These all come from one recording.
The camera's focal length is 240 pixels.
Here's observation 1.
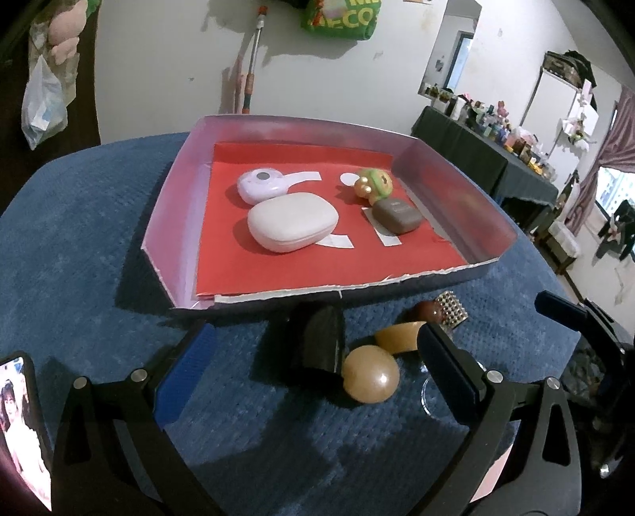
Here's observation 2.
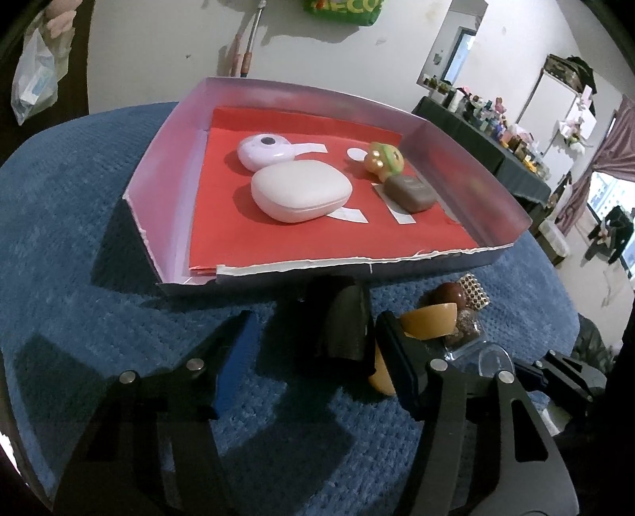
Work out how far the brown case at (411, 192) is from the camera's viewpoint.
approximately 0.218 meters
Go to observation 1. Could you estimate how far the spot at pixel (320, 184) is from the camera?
approximately 0.292 meters
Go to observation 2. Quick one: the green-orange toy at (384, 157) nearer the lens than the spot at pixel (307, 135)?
yes
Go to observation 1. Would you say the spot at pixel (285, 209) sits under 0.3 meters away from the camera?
yes
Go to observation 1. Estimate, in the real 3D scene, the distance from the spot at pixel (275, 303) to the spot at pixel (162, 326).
approximately 0.081 meters
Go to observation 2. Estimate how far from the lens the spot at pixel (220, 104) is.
approximately 0.220 meters
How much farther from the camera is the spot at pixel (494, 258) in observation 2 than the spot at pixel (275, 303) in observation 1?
0.064 meters
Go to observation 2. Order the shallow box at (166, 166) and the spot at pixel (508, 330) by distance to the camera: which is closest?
the shallow box at (166, 166)
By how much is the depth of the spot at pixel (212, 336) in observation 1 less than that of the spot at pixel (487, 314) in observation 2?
0.072 meters
